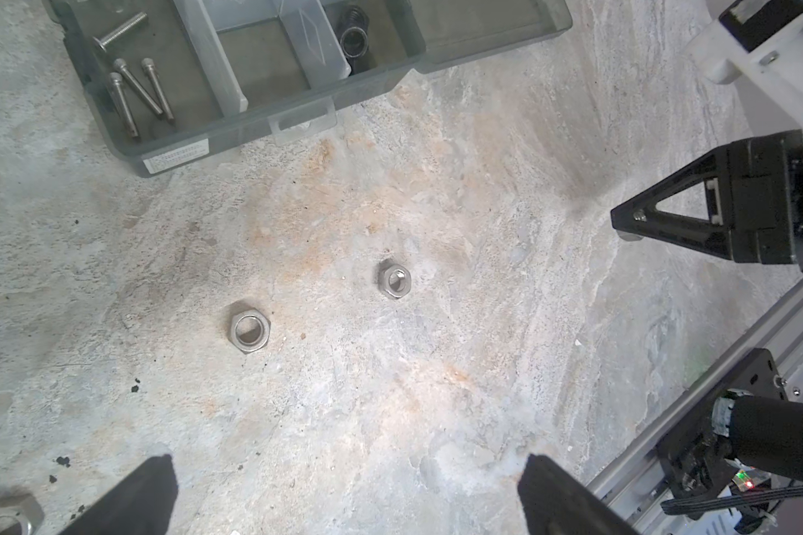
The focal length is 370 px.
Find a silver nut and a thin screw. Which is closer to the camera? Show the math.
Silver nut: at (3, 532), depth: about 18.5 cm
Thin screw: at (139, 17), depth: about 23.0 cm
Depths: 18.5 < 23.0
Closer to the camera: silver nut
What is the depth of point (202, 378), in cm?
22.4
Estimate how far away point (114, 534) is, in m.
0.07
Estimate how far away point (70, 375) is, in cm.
20.1
